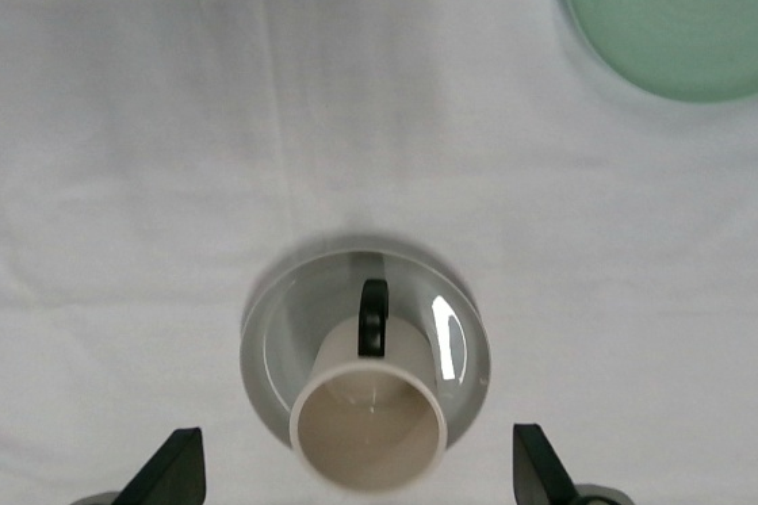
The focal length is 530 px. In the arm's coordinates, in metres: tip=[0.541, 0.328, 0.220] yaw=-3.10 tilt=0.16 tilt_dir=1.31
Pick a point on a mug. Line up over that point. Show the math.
Mug: at (366, 428)
Spot straight below the gripper: (388, 249)
Error right in the image ≈ -0.016 m
Error up in the image ≈ -0.125 m
Image right, in the arm's axes = (cos(yaw), sin(yaw)) = (cos(-3.10), sin(-3.10)) = (-0.999, -0.042)
Image up, in the arm's axes = (-sin(yaw), cos(yaw)) = (0.042, -0.999)
Move = error right · image right + error up · image up = -0.016 · (-0.999, -0.042) + (-0.125) · (0.042, -0.999) = (0.011, 0.126) m
Target = tip + move = (0.541, 0.328) + (0.011, 0.126) = (0.552, 0.454) m
Length of the move = √(0.011² + 0.126²) = 0.126 m
Lined up before moving (within 0.02 m)? 0.126 ≥ 0.02, so no
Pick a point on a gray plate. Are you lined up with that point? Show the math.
Gray plate: at (462, 337)
Spot straight below the gripper: (388, 249)
Error right in the image ≈ 0.052 m
Error up in the image ≈ -0.066 m
Image right, in the arm's axes = (cos(yaw), sin(yaw)) = (cos(-3.10), sin(-3.10)) = (-0.999, -0.042)
Image up, in the arm's axes = (-sin(yaw), cos(yaw)) = (0.042, -0.999)
Move = error right · image right + error up · image up = 0.052 · (-0.999, -0.042) + (-0.066) · (0.042, -0.999) = (-0.055, 0.064) m
Target = tip + move = (0.541, 0.328) + (-0.055, 0.064) = (0.486, 0.392) m
Length of the move = √((-0.055)² + 0.064²) = 0.084 m
Lined up (within 0.02 m)? 0.084 ≥ 0.02, so no
